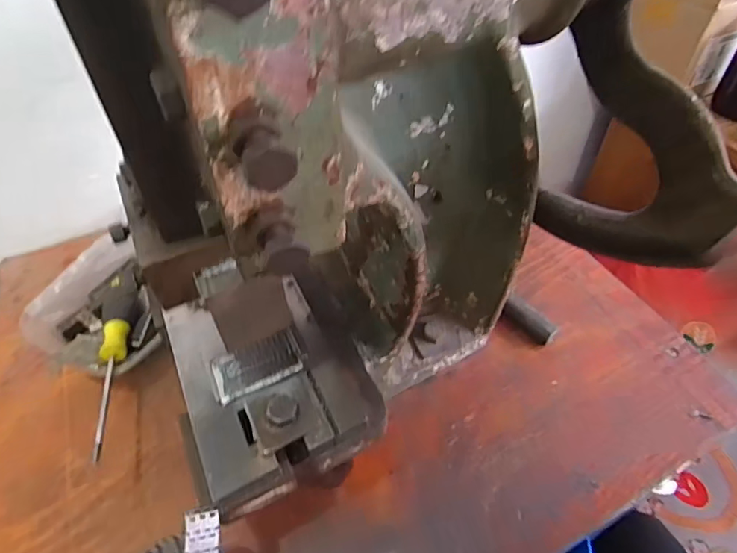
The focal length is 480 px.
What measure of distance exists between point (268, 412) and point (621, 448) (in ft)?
0.957

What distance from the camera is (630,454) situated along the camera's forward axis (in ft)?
1.338

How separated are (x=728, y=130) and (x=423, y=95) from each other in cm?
69.4

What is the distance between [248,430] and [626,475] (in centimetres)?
29.3

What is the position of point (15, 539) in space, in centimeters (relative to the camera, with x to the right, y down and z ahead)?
(-25.7, 18.7, 37.2)

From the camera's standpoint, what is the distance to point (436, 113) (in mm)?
309

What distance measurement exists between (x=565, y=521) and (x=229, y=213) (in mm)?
340

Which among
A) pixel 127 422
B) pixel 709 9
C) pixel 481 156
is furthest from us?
pixel 709 9

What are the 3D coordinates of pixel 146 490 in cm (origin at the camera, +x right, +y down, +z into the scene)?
(-17.1, 16.2, 39.2)

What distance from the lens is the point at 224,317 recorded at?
26.7cm

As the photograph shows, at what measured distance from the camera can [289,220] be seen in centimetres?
19.1

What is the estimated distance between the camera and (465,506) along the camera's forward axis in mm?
385

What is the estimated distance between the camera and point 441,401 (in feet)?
1.432

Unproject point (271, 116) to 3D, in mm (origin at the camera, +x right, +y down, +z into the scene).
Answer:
(-34, -57, 163)

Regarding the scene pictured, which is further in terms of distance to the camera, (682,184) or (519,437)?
(519,437)

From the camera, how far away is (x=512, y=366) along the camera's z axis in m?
0.455

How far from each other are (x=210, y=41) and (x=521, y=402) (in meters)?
0.389

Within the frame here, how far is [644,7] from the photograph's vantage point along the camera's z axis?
0.696 m

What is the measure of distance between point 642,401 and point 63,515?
1.571 ft

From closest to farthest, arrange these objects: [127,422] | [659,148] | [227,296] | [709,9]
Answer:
1. [227,296]
2. [659,148]
3. [127,422]
4. [709,9]

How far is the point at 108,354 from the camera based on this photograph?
0.421 m

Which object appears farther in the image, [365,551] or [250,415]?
[365,551]

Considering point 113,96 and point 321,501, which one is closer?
point 113,96
